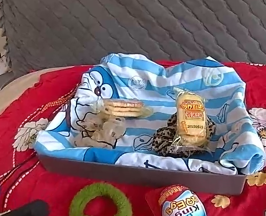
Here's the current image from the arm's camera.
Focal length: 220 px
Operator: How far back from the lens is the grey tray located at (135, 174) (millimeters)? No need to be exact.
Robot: Somewhere near 264 mm.
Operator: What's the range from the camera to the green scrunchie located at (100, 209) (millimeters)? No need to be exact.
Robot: It's about 254 mm away.
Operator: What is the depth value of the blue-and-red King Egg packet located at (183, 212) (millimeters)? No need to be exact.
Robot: 191 mm.
